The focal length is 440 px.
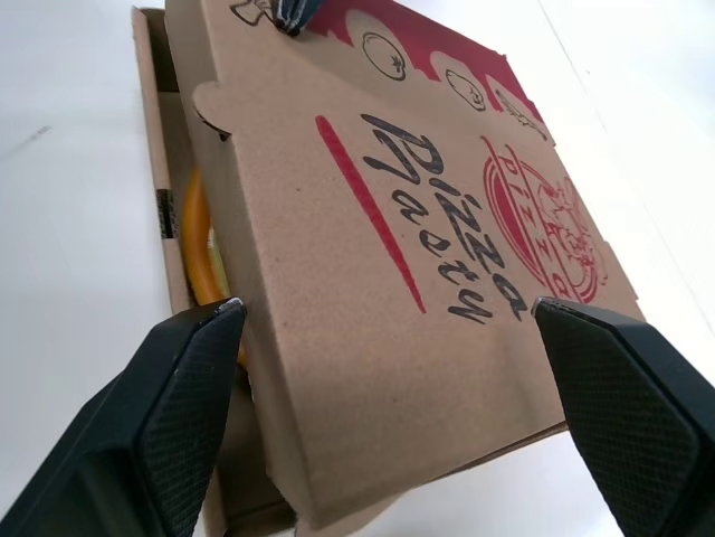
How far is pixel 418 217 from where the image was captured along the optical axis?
0.393 ft

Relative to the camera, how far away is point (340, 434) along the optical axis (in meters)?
0.08

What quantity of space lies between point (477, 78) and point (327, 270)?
0.487ft

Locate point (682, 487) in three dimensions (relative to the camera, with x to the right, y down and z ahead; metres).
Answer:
(0.045, 0.029, 0.058)

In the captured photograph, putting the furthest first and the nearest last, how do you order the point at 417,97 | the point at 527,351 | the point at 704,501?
the point at 417,97, the point at 527,351, the point at 704,501

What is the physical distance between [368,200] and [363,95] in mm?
43

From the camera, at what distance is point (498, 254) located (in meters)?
0.14

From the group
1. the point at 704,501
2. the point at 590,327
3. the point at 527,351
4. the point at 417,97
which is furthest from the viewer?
the point at 417,97

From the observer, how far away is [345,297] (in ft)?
0.31

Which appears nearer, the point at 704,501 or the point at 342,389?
the point at 704,501

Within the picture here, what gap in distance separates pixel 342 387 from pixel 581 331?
47 mm

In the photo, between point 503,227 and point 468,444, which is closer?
point 468,444

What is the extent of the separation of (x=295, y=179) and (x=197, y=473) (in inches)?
2.50

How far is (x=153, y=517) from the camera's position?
0.06 meters

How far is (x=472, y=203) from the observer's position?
0.462 ft

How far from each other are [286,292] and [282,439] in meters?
0.03

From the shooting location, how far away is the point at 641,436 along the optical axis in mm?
66

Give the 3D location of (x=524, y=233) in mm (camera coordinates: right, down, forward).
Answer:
(61, -14, 154)

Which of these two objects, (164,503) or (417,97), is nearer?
(164,503)

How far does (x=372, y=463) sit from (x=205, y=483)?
31 millimetres

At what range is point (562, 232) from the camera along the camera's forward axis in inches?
6.87

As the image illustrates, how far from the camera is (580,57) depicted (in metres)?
0.40

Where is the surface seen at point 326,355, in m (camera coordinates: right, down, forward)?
(-0.005, 0.016, 0.086)
